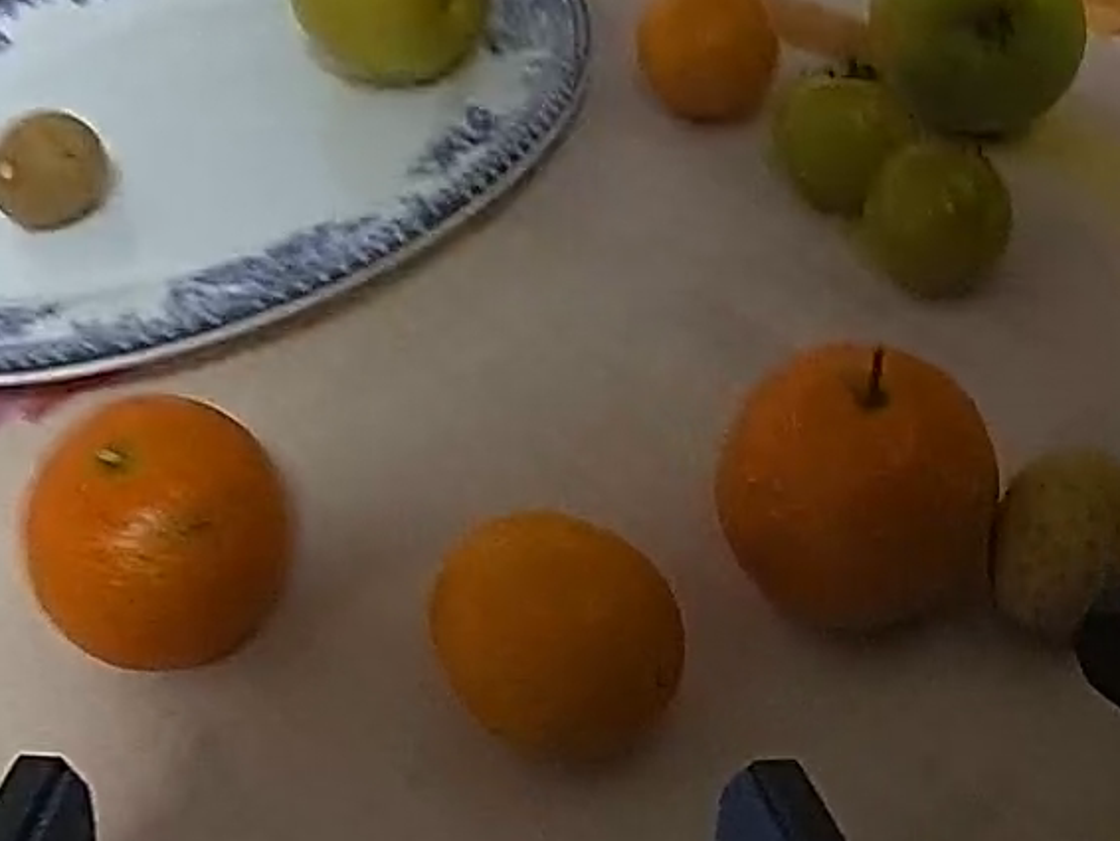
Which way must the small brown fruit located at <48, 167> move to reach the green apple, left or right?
right

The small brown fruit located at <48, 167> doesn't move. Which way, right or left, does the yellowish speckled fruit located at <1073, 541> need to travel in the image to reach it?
left

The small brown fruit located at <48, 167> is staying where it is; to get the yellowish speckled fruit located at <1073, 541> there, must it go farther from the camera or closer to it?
farther

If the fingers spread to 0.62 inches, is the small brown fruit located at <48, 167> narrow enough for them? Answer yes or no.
No

